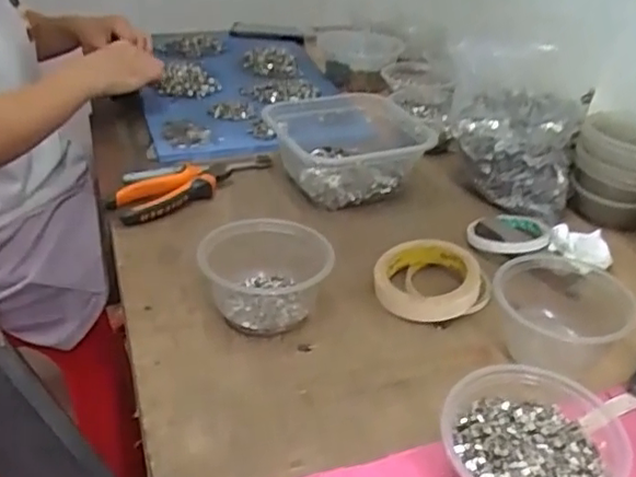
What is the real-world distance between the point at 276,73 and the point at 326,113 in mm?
290

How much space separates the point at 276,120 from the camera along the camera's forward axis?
33.30 inches

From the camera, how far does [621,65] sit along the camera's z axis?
0.781 metres

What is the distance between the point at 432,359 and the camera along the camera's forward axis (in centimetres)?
55.3

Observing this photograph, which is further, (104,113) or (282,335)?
(104,113)

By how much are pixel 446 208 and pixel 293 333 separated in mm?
307

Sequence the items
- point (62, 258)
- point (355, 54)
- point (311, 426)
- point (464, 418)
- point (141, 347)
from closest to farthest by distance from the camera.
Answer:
point (464, 418) < point (311, 426) < point (141, 347) < point (62, 258) < point (355, 54)

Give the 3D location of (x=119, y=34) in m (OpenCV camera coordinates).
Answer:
(-0.273, -0.282, 0.915)

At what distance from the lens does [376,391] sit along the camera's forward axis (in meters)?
0.518

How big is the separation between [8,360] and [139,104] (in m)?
0.383

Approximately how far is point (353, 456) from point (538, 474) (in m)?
0.126

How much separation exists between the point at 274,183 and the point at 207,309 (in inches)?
10.42

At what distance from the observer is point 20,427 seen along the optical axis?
0.798 meters

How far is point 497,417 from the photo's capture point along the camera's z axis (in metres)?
0.429

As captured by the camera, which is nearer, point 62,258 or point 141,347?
point 141,347

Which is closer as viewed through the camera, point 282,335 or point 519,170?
point 282,335

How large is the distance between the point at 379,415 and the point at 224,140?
0.478 m

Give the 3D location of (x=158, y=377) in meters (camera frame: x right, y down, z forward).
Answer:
(-0.124, 0.109, 0.515)

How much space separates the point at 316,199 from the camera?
74.2 cm

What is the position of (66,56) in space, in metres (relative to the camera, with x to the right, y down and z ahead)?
(-0.397, -0.288, 1.049)

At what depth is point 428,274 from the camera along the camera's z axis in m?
0.644

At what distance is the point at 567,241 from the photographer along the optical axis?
0.662 metres

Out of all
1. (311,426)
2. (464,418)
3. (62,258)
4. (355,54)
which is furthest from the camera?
(355,54)
